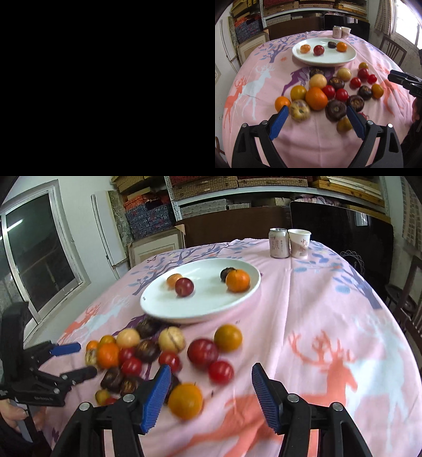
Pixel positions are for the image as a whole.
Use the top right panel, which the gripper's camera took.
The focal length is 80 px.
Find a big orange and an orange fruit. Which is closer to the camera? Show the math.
Big orange: pixel (316, 98), depth: about 14.1 cm
Orange fruit: pixel (305, 48), depth: about 29.2 cm
Comparison: 14.1 < 29.2
Closer to the camera: big orange
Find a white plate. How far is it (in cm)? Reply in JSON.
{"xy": [331, 58], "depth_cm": 28.5}
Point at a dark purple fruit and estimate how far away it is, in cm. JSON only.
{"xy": [335, 111], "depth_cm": 14.0}
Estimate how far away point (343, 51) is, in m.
0.315
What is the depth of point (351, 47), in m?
0.304
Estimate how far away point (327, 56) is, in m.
0.295
